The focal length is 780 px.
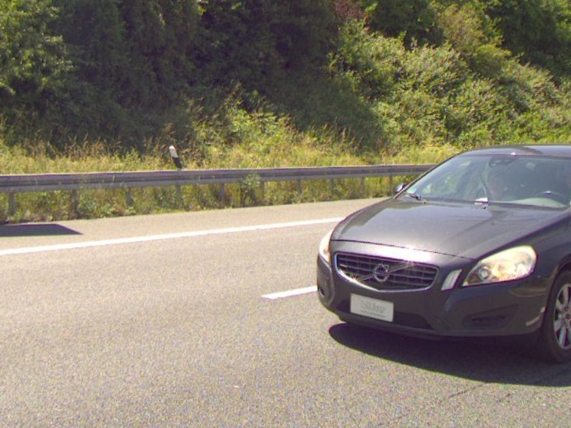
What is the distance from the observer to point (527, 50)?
48.9 m

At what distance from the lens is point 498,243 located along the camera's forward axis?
5467 mm

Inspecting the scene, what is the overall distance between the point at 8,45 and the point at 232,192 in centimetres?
620

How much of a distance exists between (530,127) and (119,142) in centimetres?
2288

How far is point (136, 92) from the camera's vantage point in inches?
848

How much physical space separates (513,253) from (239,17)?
73.2 ft

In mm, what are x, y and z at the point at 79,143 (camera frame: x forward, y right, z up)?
(18080, -4906, 1589)

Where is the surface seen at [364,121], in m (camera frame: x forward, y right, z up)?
(28.01, 2.72, 3.15)

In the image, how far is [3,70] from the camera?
17156 millimetres

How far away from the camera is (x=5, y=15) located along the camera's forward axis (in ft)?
54.4

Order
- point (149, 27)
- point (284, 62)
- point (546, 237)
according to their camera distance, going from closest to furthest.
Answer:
point (546, 237) < point (149, 27) < point (284, 62)

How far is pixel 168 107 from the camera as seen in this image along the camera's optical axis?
22055mm

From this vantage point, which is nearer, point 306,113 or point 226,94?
point 226,94

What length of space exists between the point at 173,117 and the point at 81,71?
3015 mm

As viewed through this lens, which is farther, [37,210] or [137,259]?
[37,210]

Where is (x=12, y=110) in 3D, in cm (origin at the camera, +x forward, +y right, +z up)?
(1722, -628, 226)

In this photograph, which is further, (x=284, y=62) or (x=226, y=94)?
(x=284, y=62)

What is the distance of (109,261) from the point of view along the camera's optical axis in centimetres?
904

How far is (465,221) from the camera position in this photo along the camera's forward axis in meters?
5.64

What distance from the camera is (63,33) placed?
758 inches

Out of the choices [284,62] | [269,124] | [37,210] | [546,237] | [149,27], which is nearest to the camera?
[546,237]

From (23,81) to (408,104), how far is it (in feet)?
56.3

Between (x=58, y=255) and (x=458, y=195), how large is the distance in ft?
16.2
